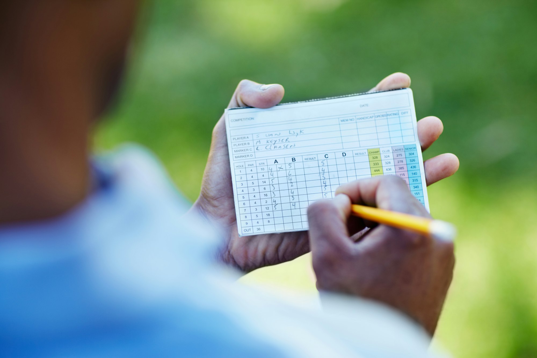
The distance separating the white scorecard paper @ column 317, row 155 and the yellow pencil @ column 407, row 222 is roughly 0.142 metres.
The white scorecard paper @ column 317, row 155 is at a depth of 0.491 metres.
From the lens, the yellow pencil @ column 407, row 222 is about 0.364 metres away.
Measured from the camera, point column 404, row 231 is 0.369 metres away.
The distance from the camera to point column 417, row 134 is 0.486 metres.
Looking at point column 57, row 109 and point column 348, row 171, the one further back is point column 348, row 171.
